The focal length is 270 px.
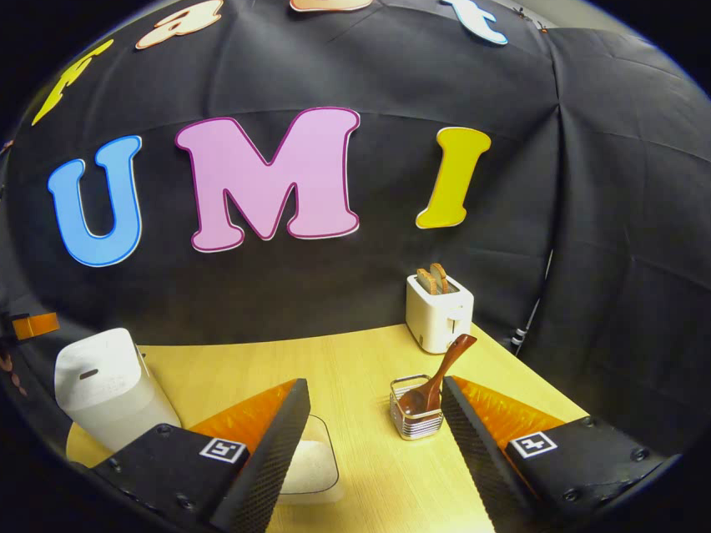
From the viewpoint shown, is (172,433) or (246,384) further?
(246,384)

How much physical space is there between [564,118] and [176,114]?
3.184ft

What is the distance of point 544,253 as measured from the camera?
2.189 feet

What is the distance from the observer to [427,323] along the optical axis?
58.3 cm

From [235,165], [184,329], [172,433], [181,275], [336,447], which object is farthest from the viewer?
[184,329]

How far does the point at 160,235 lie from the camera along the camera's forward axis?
0.445 meters

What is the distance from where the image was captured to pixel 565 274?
1.933 feet

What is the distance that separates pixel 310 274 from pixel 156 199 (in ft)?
1.276

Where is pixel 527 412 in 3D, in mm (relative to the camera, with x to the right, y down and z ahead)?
(76, 74, 85)

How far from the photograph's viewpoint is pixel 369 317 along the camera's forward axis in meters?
0.717

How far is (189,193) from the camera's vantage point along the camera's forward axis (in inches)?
16.75

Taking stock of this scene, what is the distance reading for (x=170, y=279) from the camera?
50.6 centimetres

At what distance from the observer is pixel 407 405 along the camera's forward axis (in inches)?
14.38

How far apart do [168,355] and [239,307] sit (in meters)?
0.311

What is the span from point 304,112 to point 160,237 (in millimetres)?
396

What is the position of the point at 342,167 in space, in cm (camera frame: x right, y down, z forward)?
(-2.6, -21.6, 48.7)

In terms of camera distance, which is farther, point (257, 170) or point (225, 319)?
point (225, 319)

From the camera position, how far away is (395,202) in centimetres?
57.2

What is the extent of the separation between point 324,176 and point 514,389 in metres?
0.618

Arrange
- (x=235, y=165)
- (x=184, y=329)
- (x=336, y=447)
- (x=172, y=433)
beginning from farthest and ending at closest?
1. (x=184, y=329)
2. (x=235, y=165)
3. (x=336, y=447)
4. (x=172, y=433)

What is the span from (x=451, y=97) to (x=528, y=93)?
28.5 centimetres

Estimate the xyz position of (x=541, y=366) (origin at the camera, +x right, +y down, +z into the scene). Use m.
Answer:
(0.579, 0.356, 0.643)
